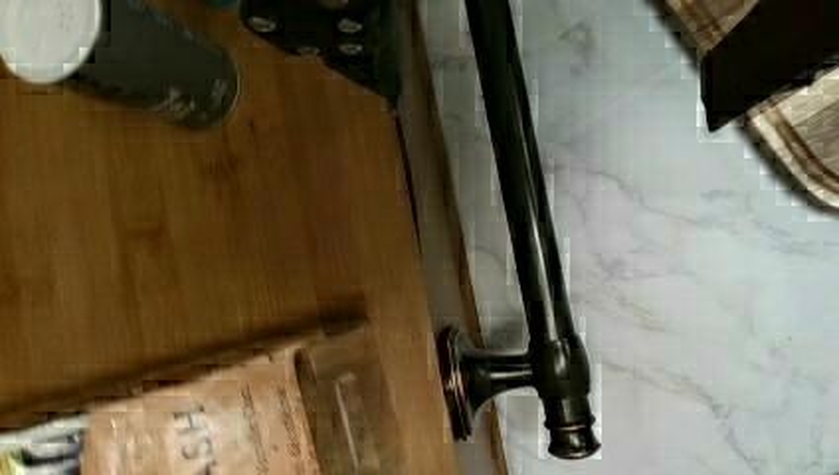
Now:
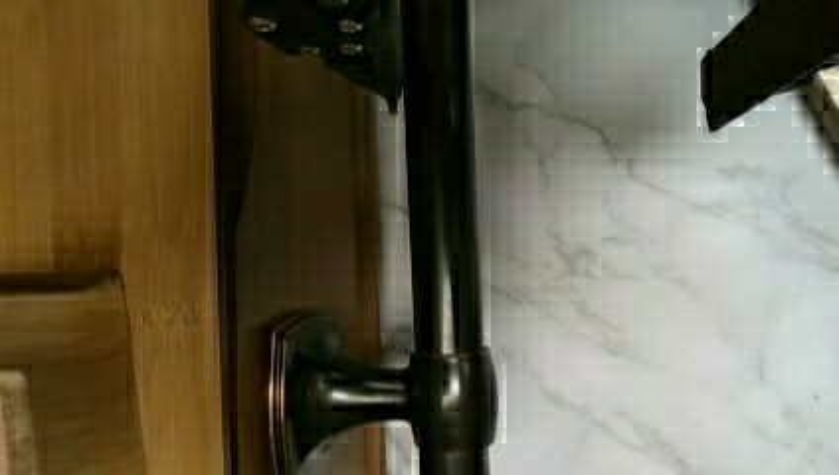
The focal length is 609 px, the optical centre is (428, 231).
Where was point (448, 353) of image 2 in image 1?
[554, 339]
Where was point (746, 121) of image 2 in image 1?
[715, 160]
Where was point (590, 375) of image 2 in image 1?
[635, 346]
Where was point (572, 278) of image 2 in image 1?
[613, 281]
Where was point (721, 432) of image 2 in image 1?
[730, 372]
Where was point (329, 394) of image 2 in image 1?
[489, 375]
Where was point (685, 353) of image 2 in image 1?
[698, 322]
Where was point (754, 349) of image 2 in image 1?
[744, 312]
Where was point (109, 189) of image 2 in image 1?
[352, 267]
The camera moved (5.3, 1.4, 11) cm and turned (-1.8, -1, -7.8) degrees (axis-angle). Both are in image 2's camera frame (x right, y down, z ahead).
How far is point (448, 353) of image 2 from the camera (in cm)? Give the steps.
Same point in image 1: (554, 339)
Lens distortion: small
Corrected for the turn = (554, 339) rotated by (1.8, 1, 7.8) degrees = (550, 337)
Disparity in x = 550 - 448 = 102 px
Pixels from centre = 550 - 428 = 122 px
Depth = (focal length * move right - pixels from centre * move ahead) / disparity = (609 * 5.3 - 122 * 11) / 102 = (3227.7 - 1342) / 102 = 1885.7 / 102 = 18.5 cm
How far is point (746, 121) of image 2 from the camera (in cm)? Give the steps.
Same point in image 1: (715, 160)
Lens distortion: small
Corrected for the turn = (715, 160) rotated by (1.8, 1, 7.8) degrees = (737, 181)
Disparity in y = 181 - 121 = 60 px
Pixels from centre = 181 - 231 = -50 px
Depth = (focal length * move down - pixels from centre * move ahead) / disparity = (609 * 1.4 - (-50) * 11) / 60 = (852.6 - (-550)) / 60 = 1402.6 / 60 = 23.4 cm
